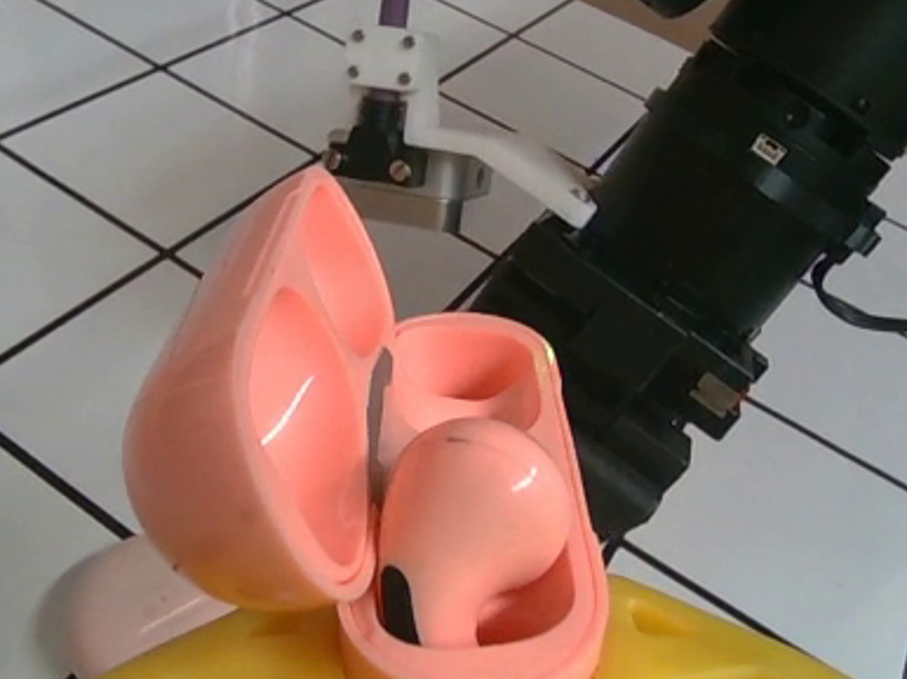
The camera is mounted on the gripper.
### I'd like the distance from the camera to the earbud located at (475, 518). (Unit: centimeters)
6.9 centimeters

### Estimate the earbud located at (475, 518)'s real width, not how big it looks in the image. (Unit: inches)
0.6 inches

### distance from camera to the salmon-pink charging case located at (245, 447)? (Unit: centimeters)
5.9 centimeters

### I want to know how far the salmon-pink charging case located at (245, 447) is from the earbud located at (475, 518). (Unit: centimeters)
1.9 centimeters

